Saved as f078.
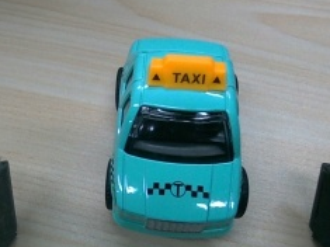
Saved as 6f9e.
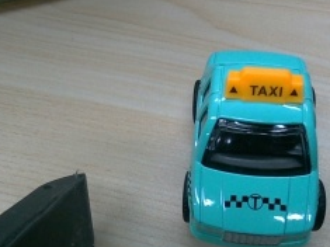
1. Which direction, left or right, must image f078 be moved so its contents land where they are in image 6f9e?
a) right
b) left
a) right
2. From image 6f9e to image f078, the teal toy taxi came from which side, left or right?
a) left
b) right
b) right
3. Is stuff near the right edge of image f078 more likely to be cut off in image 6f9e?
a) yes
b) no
a) yes
